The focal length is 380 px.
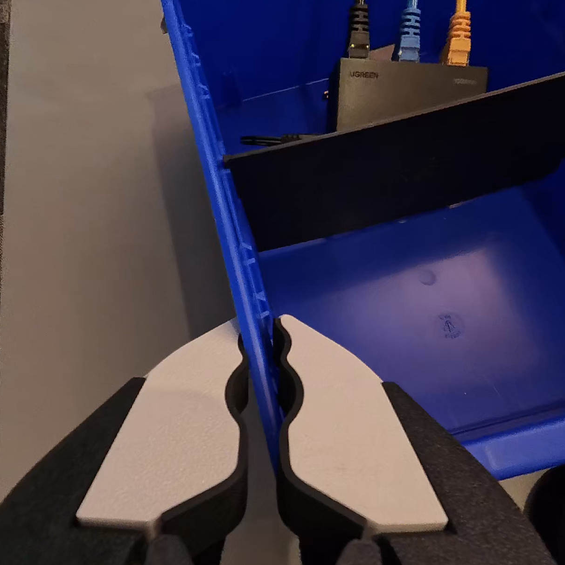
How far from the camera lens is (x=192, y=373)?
9.4cm

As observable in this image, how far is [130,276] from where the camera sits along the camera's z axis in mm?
239

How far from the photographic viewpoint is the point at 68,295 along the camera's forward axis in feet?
0.77

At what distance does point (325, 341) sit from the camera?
0.11 metres

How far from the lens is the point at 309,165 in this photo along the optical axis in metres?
0.18

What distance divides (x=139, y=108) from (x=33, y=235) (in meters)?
0.13

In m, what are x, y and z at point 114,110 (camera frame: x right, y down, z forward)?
(-0.131, -0.126, 0.310)

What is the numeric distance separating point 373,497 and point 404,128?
0.512 ft

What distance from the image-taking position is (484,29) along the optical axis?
0.28 m

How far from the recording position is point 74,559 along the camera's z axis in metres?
0.05

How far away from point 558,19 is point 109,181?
281 millimetres

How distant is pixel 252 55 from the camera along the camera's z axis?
0.27 meters

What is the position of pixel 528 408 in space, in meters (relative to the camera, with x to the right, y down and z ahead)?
(0.124, 0.066, 0.187)

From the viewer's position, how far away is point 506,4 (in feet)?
0.86

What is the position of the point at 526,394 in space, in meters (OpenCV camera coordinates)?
(0.124, 0.060, 0.190)
